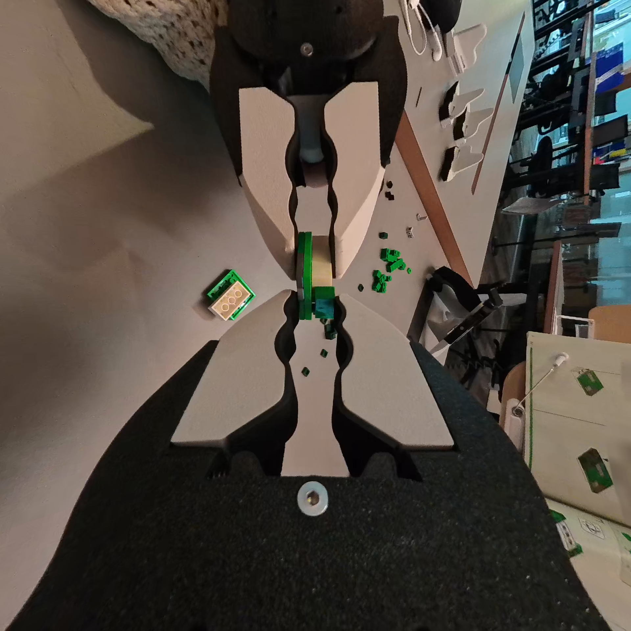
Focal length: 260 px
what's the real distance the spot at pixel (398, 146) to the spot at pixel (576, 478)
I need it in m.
I get 0.478m.
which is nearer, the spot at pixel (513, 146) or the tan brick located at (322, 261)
The tan brick located at (322, 261) is closer to the camera.
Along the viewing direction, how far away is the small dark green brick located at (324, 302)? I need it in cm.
Depth: 12.6cm.
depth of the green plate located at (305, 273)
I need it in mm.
Its depth is about 118mm.
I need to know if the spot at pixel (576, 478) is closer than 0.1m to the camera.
no
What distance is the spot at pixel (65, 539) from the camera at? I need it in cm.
Roughly 4.7cm.
